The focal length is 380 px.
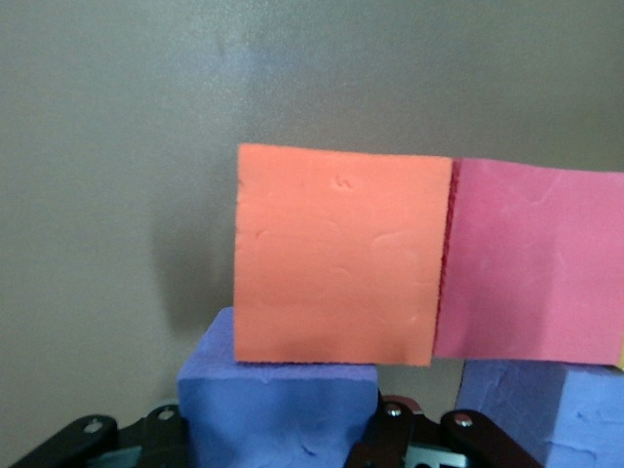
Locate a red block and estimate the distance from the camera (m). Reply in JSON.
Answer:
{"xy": [531, 263], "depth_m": 0.105}

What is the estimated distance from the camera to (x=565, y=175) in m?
0.101

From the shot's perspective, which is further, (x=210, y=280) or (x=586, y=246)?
(x=210, y=280)

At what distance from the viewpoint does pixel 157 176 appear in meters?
0.157

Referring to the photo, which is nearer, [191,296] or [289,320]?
[289,320]

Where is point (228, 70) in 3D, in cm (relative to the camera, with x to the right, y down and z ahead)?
(-3.5, -6.7, 15.3)

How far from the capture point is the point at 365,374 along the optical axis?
107mm

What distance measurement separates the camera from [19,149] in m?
0.152

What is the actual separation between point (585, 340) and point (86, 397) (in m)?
0.196

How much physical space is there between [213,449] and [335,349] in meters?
0.047

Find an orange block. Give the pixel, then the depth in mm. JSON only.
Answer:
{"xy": [336, 255], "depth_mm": 101}

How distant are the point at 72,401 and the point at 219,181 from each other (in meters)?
0.120

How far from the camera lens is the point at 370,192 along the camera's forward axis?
0.099 m

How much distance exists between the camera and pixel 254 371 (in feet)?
0.353

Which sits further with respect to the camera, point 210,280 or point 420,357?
point 210,280

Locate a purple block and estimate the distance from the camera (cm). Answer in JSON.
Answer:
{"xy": [278, 409], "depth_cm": 10.7}

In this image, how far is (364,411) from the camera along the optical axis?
0.107 meters

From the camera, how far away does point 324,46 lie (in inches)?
6.09

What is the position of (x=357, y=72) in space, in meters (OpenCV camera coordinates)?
(0.018, -0.068, 0.157)

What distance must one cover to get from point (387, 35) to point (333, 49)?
23 millimetres
